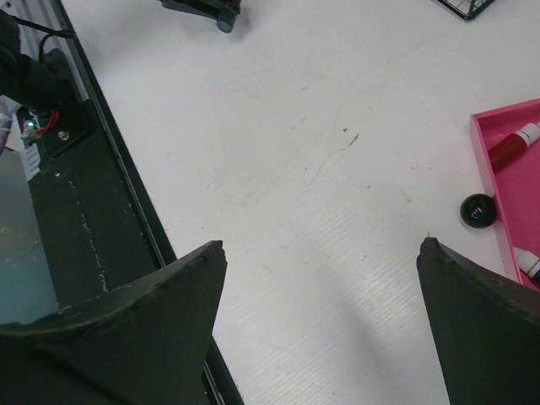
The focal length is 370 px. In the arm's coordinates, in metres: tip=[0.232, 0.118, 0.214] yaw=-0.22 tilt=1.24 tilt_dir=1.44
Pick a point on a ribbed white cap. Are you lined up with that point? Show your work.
Ribbed white cap: pixel (528, 132)
Going straight down, the gripper lands at: (381, 298)
Gap right in the image ≈ 0.142 m
Gap up in the image ≈ 0.135 m
Image right, in the arm's axes = (cos(yaw), sin(yaw)) = (cos(-0.22), sin(-0.22)) = (0.976, -0.218)
Image up, in the arm's axes = (-sin(yaw), cos(yaw)) = (0.218, 0.976)
Move = gap right × image right + gap up × image up = 0.142 × (0.976, -0.218) + 0.135 × (0.218, 0.976) = (0.168, 0.101) m
Target = tip + move = (0.232, 0.118) + (0.168, 0.101) = (0.400, 0.219) m
Distance to move = √(0.168² + 0.101²) = 0.196 m
Lined up (within 0.02 m)? 0.196 ≥ 0.02, so no
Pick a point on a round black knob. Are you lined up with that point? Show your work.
Round black knob: pixel (479, 211)
Going straight down, the gripper lands at: (381, 298)
Gap right in the image ≈ 0.090 m
Gap up in the image ≈ 0.064 m
Image right, in the arm's axes = (cos(yaw), sin(yaw)) = (cos(-0.22), sin(-0.22)) = (0.976, -0.218)
Image up, in the arm's axes = (-sin(yaw), cos(yaw)) = (0.218, 0.976)
Move = gap right × image right + gap up × image up = 0.090 × (0.976, -0.218) + 0.064 × (0.218, 0.976) = (0.102, 0.043) m
Target = tip + move = (0.232, 0.118) + (0.102, 0.043) = (0.334, 0.161) m
Distance to move = √(0.102² + 0.043²) = 0.111 m
Lined up (within 0.02 m)? 0.111 ≥ 0.02, so no
